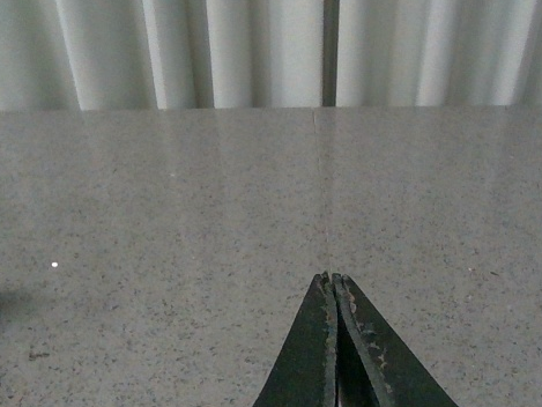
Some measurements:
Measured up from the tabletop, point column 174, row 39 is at 0.091 m.
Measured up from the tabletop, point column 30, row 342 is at 0.000 m.
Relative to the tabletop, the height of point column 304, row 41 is 0.087 m.
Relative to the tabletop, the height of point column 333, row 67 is 0.047 m.
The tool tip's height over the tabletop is 0.166 m.
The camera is 0.236 m above the tabletop.
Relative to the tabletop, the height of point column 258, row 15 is 0.118 m.
